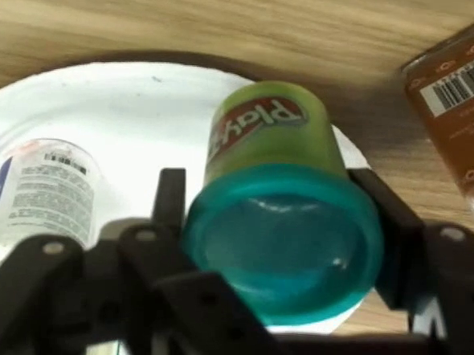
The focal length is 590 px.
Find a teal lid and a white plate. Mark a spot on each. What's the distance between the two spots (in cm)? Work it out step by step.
Teal lid: pixel (283, 230), depth ≈ 14.7 cm
White plate: pixel (129, 109), depth ≈ 24.8 cm
Difference across the image ≈ 5.4 cm
Depth difference = 24.8 − 14.7 = 10.1 cm
Distance = √(difference across the image² + depth difference²) = √(5.4² + 10.1²) = 11.5 cm
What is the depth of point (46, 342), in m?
0.108
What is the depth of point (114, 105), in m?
0.245
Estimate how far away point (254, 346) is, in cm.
8.5
